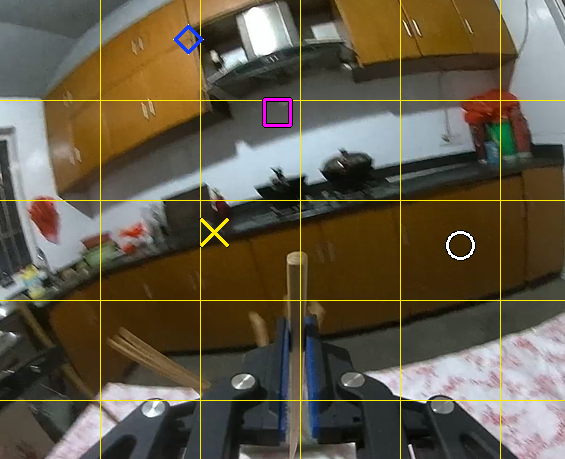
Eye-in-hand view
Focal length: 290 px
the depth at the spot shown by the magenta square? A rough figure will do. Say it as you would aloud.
One hundred eighty-seven centimetres.

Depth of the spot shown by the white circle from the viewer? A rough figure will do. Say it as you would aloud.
One hundred thirty-one centimetres.

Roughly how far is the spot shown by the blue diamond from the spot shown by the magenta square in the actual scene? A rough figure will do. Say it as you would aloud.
Eighty centimetres.

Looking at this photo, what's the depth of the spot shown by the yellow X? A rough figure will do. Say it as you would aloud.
One hundred sixty-seven centimetres.

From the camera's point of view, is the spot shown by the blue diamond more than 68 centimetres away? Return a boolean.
True

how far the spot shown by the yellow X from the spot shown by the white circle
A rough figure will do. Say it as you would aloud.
One hundred thirty-seven centimetres.

